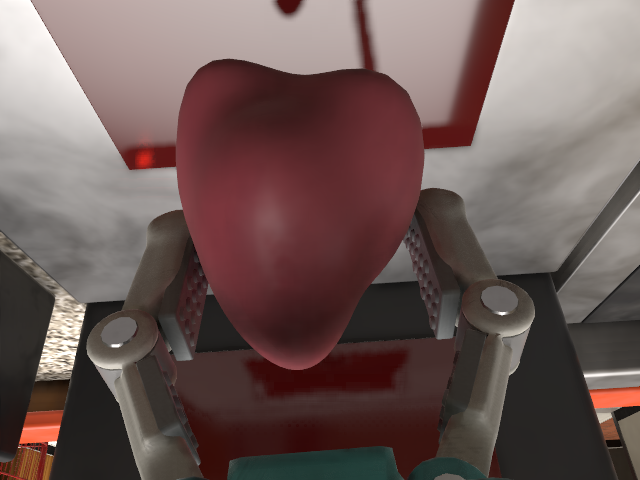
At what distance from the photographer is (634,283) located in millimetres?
366

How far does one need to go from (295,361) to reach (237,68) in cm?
5.8

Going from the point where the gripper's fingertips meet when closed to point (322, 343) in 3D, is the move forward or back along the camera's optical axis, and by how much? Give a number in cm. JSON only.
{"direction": "back", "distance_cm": 2.6}

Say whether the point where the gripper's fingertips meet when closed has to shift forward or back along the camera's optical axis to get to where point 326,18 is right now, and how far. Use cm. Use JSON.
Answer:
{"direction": "forward", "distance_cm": 5.1}

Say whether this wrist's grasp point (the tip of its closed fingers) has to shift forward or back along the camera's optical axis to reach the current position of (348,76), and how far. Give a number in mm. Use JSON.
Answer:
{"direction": "back", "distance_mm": 47}

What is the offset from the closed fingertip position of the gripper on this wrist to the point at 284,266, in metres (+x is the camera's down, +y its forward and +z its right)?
(0.003, -0.055, -0.002)

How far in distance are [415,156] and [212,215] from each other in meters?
0.036

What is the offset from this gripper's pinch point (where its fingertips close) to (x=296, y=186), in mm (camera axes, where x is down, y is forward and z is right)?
(-7, -60, 0)

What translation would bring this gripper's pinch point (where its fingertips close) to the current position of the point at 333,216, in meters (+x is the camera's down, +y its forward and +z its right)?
(-0.004, -0.054, 0.005)

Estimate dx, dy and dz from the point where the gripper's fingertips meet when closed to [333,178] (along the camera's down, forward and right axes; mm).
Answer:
(-9, -55, 5)

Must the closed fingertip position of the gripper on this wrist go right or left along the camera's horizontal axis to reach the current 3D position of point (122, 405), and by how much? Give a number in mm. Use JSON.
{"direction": "left", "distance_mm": 31}

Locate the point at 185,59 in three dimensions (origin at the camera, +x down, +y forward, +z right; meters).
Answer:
(-0.066, 0.183, -0.049)

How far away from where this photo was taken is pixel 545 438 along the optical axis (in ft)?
0.961

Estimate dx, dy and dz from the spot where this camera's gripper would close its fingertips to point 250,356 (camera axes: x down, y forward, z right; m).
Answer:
(0.076, 0.206, -0.043)

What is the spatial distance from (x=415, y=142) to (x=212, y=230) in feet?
0.119

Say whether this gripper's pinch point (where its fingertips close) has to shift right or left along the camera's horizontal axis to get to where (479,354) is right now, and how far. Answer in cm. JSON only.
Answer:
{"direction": "right", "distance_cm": 3.0}

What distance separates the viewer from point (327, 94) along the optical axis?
2.79 inches

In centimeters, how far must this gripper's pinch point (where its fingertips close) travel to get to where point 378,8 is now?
9.6

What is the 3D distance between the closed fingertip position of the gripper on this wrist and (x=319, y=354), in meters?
0.029

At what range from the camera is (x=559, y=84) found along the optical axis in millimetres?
202
